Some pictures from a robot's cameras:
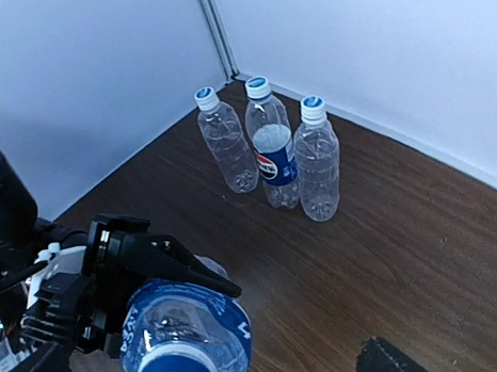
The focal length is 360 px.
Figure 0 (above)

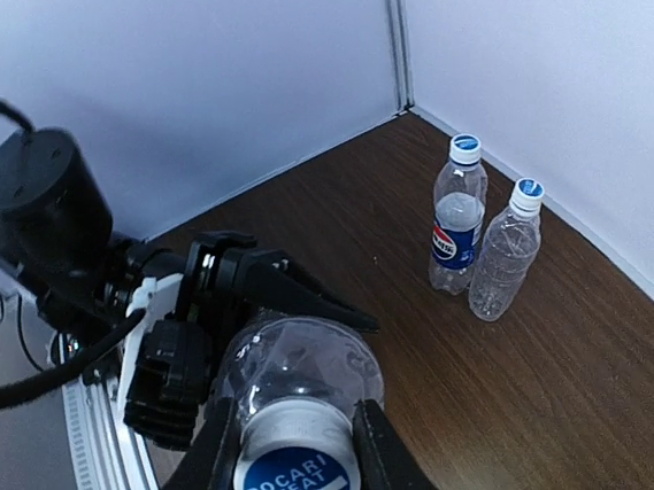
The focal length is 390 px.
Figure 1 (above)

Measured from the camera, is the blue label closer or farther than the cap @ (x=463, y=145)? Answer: Closer
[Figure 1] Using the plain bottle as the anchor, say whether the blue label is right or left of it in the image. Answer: Left
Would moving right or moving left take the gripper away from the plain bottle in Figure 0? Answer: Left
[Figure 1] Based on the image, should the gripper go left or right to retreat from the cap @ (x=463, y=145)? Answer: Left
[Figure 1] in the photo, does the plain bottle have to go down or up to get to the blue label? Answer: Down
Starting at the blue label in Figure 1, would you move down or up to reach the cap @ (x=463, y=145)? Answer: Up
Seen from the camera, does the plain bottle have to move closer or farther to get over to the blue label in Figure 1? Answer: Closer
